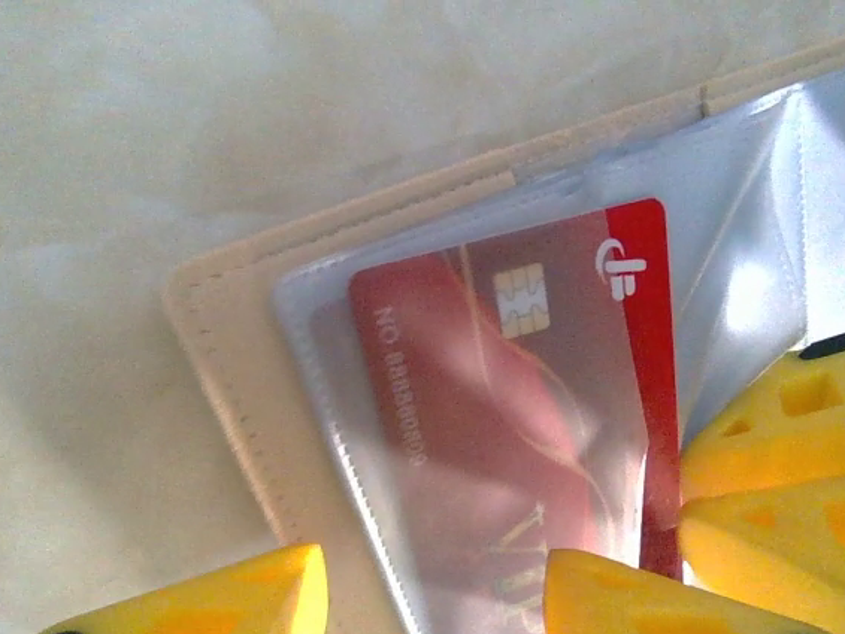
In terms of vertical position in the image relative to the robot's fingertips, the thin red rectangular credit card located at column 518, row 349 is further up.
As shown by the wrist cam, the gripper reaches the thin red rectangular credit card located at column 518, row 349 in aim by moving up.
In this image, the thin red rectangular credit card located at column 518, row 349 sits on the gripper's right.
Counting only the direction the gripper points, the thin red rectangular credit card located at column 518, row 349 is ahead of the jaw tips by 1.9 centimetres.
